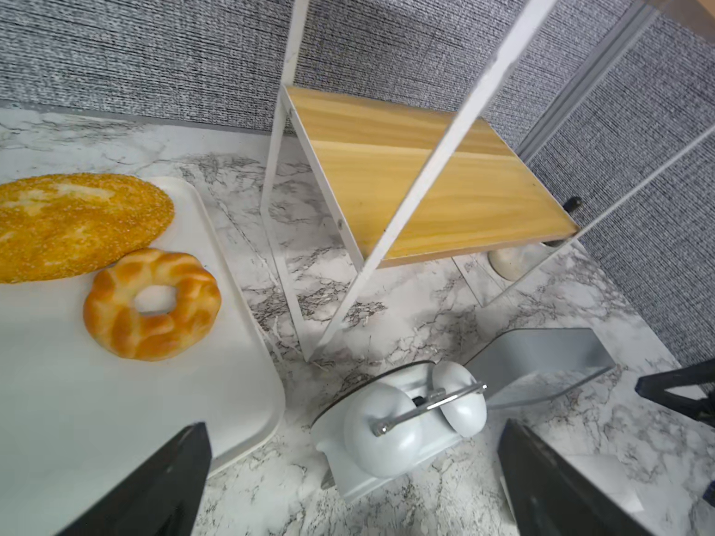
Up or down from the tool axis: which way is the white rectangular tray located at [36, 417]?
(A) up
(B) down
(B)
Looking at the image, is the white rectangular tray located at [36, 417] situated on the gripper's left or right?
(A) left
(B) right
(A)
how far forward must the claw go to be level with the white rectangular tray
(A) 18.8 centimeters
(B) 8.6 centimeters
(B)
